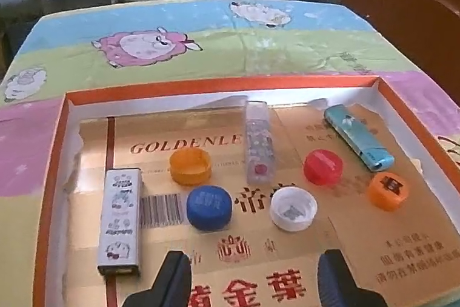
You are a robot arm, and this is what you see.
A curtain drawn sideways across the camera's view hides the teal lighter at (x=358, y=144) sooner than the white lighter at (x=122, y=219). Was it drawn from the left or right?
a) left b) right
b
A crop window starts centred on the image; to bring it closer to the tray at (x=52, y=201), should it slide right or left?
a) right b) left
b
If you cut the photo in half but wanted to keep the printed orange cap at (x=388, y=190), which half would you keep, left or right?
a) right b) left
a
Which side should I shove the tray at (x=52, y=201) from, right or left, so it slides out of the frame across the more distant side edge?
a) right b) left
b
